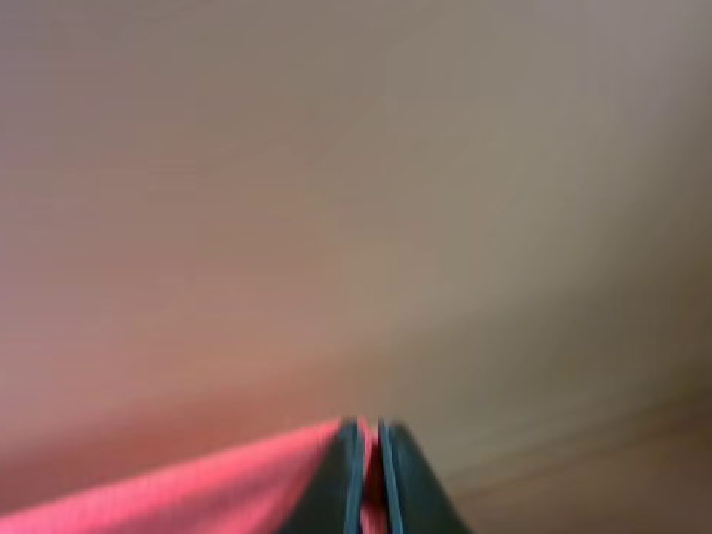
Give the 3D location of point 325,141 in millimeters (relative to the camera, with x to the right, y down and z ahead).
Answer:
(-17, -73, 280)

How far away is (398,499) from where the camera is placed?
62mm

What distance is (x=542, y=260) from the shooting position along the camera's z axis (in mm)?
384

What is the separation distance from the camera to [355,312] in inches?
14.74

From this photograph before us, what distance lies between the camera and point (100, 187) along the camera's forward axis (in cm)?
27.0

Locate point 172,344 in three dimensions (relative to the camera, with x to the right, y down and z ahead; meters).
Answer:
(-0.132, 0.056, 0.356)

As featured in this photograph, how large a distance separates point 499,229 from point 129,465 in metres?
0.369

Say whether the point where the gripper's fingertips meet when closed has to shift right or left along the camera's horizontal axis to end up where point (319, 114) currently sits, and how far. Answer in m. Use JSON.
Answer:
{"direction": "left", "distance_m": 0.025}

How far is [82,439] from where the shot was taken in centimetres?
39.9

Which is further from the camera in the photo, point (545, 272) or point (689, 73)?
point (545, 272)

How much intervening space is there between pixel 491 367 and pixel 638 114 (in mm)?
251

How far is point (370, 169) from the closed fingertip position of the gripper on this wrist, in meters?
0.223

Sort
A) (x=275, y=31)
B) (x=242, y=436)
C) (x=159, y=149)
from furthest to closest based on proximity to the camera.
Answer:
(x=242, y=436) → (x=159, y=149) → (x=275, y=31)

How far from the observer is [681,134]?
335mm

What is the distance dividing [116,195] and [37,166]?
38 millimetres

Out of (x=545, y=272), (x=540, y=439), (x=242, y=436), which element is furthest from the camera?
(x=540, y=439)

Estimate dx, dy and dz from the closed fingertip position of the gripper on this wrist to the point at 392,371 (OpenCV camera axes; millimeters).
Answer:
(28, 58, 332)

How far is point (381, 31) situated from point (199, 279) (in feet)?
0.626

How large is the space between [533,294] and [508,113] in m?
0.174

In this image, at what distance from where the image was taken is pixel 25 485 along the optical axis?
41.7 centimetres

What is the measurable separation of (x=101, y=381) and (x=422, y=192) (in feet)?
0.893

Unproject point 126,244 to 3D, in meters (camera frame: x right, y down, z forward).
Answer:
(-0.137, -0.014, 0.295)

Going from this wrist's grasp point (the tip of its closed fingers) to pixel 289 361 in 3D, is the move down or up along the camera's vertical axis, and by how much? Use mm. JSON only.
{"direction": "down", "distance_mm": 42}

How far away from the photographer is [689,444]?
0.590 meters

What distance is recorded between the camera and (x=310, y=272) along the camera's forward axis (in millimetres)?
340

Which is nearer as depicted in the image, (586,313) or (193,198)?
(193,198)
